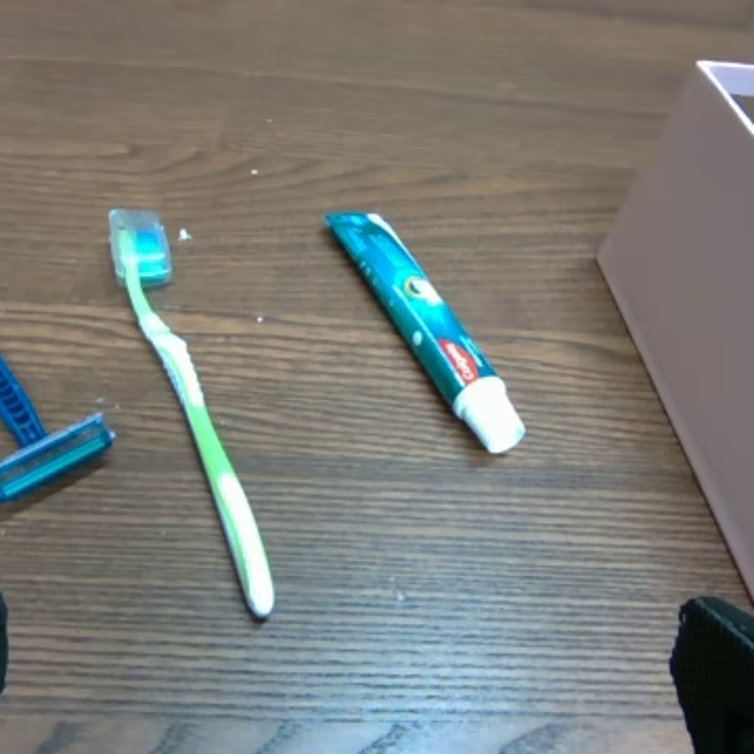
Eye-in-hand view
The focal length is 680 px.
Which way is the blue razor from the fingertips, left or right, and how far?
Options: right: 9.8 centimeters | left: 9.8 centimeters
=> left: 9.8 centimeters
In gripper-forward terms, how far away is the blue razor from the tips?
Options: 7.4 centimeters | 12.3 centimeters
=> 12.3 centimeters
